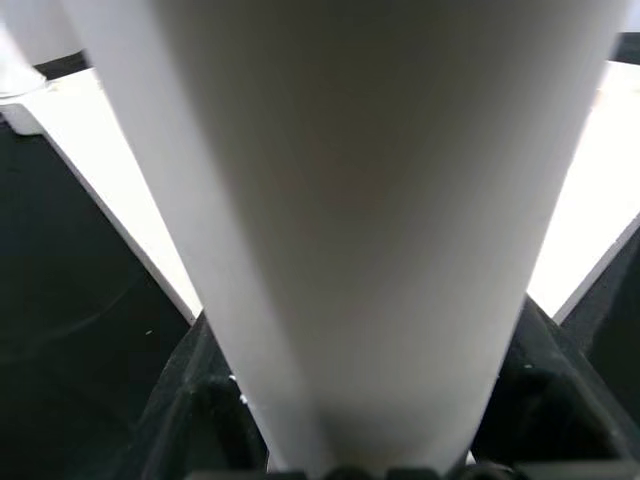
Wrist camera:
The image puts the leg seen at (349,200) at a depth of 4 cm.
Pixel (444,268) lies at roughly 5 cm from the camera.
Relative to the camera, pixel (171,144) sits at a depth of 5 cm.
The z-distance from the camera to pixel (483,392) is 6 cm.
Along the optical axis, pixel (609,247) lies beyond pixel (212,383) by 12 cm.
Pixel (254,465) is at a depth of 7 cm.
